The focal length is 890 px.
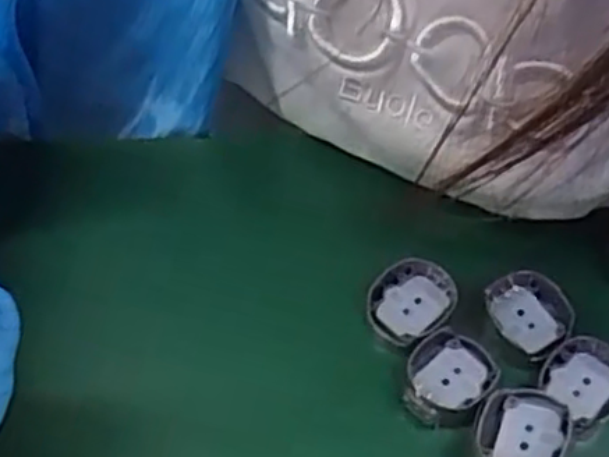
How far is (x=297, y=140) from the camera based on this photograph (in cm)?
33.5

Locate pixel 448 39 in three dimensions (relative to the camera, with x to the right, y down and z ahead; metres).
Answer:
(0.041, -0.053, 0.250)

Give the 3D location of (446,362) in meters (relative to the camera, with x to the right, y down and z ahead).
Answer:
(0.044, 0.041, 0.268)

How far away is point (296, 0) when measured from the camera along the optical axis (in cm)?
26.1

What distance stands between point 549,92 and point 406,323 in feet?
0.280

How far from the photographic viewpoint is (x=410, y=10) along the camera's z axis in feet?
0.830

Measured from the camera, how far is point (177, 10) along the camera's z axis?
0.284 m

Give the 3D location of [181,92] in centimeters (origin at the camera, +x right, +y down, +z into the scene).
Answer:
(-4.2, -4.7, 31.4)

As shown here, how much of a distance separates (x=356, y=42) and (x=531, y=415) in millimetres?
119

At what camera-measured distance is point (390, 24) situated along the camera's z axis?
257 mm

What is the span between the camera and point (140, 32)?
0.299m

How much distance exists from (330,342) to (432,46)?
0.112 meters

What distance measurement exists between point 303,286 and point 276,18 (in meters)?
0.097

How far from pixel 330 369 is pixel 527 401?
0.081 meters

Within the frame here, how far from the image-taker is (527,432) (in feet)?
0.795

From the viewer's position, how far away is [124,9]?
0.292 meters

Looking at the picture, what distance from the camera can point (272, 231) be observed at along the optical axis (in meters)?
0.329

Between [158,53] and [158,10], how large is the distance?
0.020 m
